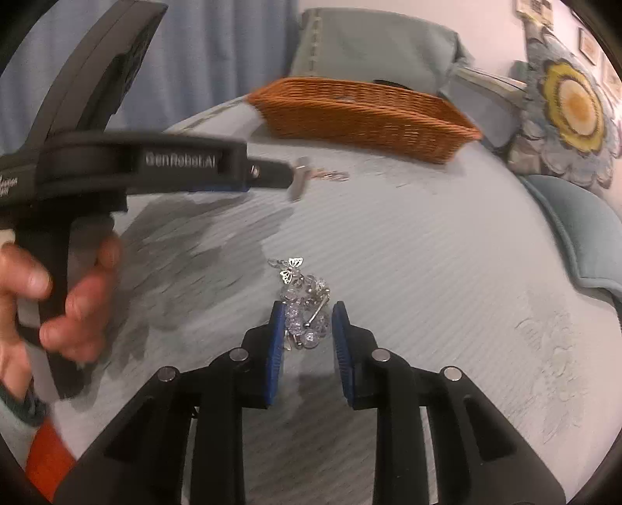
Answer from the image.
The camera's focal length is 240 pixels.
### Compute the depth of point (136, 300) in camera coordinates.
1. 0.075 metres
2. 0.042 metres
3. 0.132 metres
3.

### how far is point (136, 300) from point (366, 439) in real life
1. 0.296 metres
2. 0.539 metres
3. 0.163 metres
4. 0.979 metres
3.

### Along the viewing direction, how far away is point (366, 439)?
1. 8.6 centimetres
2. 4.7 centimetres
1.

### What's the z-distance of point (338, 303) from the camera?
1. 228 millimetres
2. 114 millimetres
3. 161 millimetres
2.

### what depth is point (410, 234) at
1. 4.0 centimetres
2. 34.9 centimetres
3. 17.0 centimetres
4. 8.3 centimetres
3.

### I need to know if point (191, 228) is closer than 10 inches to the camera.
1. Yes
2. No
1.

